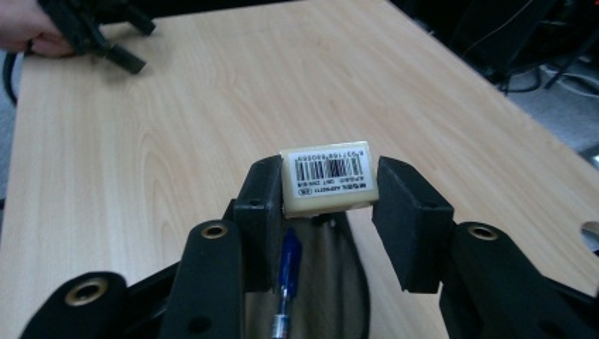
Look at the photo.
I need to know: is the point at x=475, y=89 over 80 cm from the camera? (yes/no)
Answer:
No
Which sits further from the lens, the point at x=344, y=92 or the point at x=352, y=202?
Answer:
The point at x=344, y=92
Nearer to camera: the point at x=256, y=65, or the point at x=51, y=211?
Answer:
The point at x=51, y=211
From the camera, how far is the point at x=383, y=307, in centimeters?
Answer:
24.8 cm
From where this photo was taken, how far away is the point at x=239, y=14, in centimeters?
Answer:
51.5 cm
